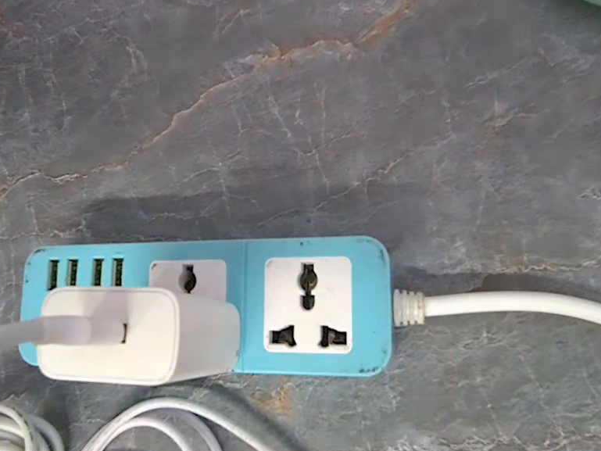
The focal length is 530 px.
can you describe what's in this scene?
a light blue and white power strip lies on a grey marble-look surface with rusty veins. a white charger with a cable attached sits over one of its sockets, while another socket and a row of usb ports are open. a thick white cord leaves the strip on the right, and more white cable is coiled near the bottom left.

How much further from the lens than the surface at x=128, y=259 is the surface at x=84, y=216? Answer in millimeters.
By about 40 mm.

How far from the camera would you say the blue power strip at x=368, y=298 is? Answer in millimeters.
It's about 197 mm away.

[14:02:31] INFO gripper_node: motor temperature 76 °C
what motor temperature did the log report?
the log reported a motor temperature of 76 °c.

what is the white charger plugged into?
the blue power strip

Figure out whether the surface at x=383, y=205 or the spot at x=137, y=346 is nearer the camera.
That would be the spot at x=137, y=346.

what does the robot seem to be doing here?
plugging in or unplugging a charger

